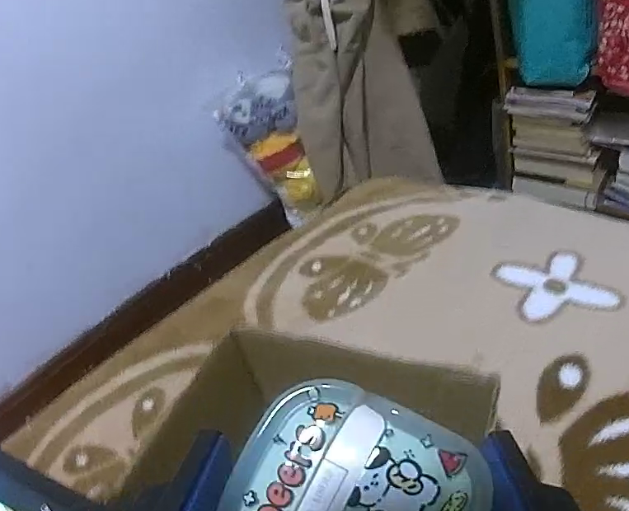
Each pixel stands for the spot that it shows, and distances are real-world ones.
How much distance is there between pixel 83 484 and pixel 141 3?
3.426ft

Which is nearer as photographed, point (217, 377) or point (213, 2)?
point (217, 377)

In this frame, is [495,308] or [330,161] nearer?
[495,308]

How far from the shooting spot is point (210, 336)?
46.1cm

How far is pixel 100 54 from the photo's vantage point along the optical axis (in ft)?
3.288

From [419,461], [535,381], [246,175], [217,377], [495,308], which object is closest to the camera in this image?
[419,461]

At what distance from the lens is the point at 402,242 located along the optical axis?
507 mm

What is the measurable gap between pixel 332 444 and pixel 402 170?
3.661 feet

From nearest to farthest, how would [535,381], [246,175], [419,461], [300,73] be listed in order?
[419,461] < [535,381] < [300,73] < [246,175]

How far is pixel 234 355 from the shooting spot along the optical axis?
10.30 inches

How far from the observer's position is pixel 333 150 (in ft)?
3.813

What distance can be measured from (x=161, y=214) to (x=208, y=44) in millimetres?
435

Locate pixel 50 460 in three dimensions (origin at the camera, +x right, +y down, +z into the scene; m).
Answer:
(-0.232, 0.169, 0.370)

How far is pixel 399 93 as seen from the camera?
1.087 metres

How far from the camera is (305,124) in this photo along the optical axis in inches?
45.36

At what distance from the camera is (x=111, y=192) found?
1115 millimetres

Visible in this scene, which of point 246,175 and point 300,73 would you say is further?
point 246,175

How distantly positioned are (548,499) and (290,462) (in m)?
0.051

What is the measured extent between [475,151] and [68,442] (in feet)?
3.525

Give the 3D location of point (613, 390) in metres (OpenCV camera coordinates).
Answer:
(0.196, 0.085, 0.284)

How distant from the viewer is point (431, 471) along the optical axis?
3.61 inches

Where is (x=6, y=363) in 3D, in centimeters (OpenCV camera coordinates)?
(-72.8, 23.0, 101.5)

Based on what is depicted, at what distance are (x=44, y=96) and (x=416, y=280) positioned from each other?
922mm
